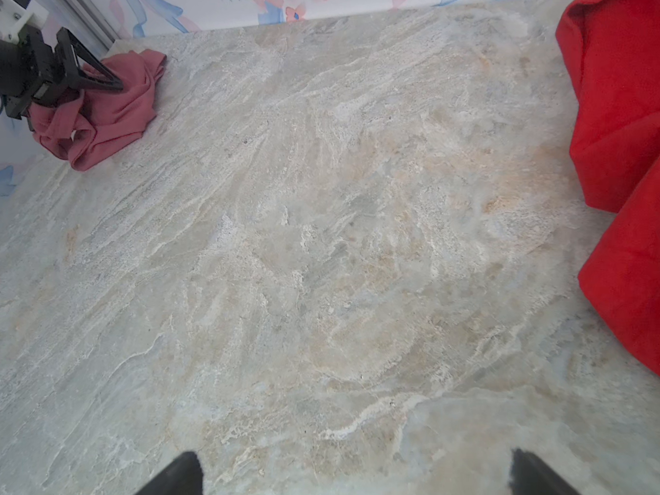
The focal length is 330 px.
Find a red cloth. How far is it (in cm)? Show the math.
Pixel: (106, 118)
Edge pixels: (44, 146), (162, 74)
Apparent span = √((162 - 44)² + (146 - 74)²) = 138 px
True span ≈ 20.1 cm
Distance = focal length × true span / apparent span = 330 × 20.1 / 138 = 48.1 cm
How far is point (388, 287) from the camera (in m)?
0.306
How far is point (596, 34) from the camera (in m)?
0.239
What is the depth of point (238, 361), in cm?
31.5
